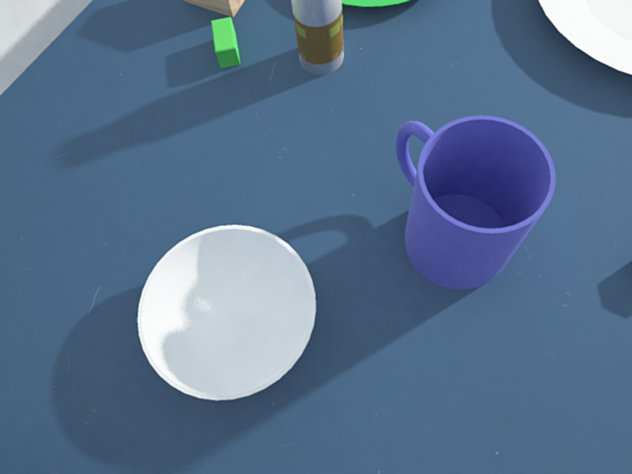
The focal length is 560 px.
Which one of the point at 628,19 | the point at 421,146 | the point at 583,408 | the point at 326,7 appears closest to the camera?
the point at 583,408

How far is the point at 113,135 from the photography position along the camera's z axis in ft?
1.723

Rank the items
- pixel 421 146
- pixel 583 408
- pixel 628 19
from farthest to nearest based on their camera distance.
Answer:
1. pixel 628 19
2. pixel 421 146
3. pixel 583 408

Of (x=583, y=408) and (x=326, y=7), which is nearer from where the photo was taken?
(x=583, y=408)

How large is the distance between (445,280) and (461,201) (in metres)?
0.078

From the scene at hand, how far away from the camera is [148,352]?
40.5cm

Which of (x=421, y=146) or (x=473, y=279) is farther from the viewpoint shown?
(x=421, y=146)

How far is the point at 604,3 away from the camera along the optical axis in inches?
21.28

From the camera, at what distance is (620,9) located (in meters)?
0.537

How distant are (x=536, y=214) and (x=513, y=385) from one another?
14.3 centimetres

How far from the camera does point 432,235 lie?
37.9 centimetres

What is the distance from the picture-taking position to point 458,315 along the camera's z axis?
0.436 meters

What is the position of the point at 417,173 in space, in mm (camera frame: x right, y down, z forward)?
(66, -42, 364)

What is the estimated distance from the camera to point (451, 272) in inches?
16.31

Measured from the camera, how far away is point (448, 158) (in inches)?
16.28

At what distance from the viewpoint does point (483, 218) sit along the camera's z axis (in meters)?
0.462

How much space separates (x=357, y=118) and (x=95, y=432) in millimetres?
342

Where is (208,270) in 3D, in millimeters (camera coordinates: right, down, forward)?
(-87, 27, 455)

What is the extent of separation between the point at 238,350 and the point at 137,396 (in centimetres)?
8.5

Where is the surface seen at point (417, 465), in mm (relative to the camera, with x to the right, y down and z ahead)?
(72, 163, 396)

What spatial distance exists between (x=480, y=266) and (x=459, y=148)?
0.086 m

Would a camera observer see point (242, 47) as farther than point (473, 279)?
Yes

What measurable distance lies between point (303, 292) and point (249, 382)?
7.8 cm
